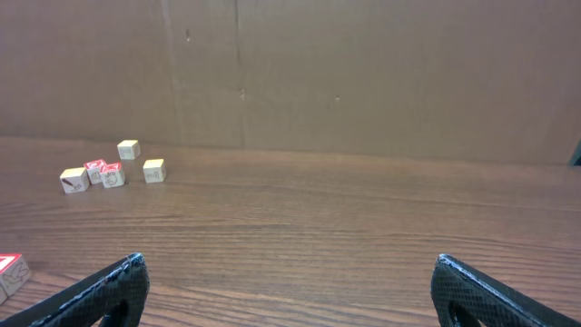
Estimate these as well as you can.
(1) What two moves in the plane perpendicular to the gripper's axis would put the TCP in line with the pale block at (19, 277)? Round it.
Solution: left by 28 cm / down by 17 cm
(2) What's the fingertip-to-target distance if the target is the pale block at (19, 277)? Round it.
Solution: approximately 36 cm
